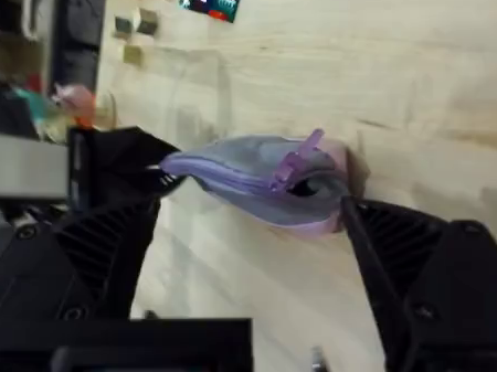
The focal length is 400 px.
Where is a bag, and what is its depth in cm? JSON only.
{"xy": [275, 174], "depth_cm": 30.0}
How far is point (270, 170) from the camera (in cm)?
30.7
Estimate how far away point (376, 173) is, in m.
0.33
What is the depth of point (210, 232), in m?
0.53
